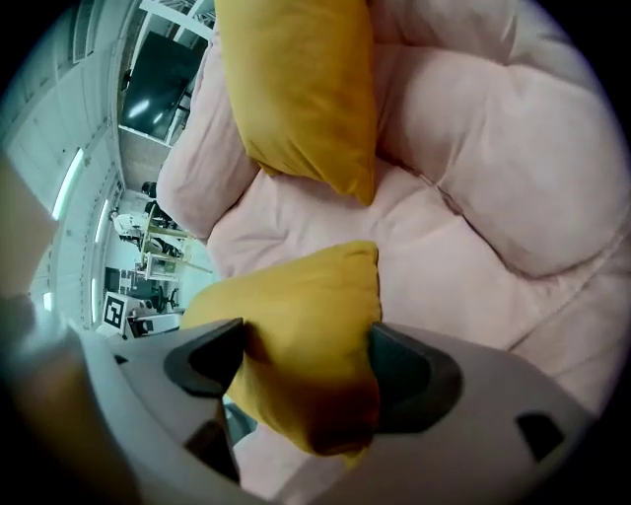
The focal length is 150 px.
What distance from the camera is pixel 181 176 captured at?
0.661 feet

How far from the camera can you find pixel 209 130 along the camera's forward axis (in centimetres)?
17.2

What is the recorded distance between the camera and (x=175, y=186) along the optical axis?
0.681ft

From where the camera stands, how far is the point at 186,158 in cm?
18.6

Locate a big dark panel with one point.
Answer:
(163, 83)
